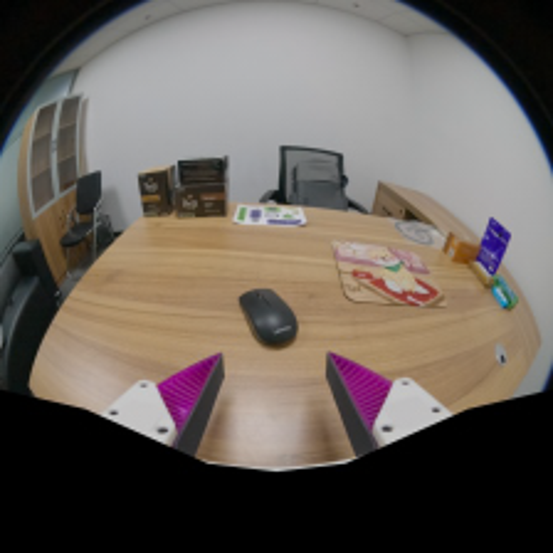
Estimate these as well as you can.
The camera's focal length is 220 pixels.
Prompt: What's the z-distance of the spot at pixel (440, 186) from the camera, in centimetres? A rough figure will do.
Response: About 115 cm.

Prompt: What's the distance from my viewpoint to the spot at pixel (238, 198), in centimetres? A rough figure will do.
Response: About 176 cm.

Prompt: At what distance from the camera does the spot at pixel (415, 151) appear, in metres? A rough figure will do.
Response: About 1.39 m.

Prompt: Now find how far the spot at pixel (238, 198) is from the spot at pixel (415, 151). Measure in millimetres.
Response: About 1691 mm.

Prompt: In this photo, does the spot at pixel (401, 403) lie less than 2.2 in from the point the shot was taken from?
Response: No.

